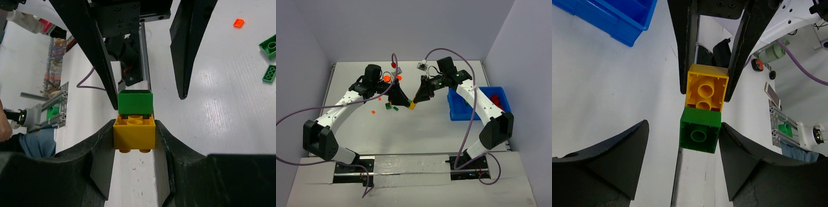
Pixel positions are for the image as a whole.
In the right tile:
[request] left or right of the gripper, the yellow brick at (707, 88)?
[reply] Right, I think.
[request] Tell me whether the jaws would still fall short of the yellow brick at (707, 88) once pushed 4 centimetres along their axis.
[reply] No
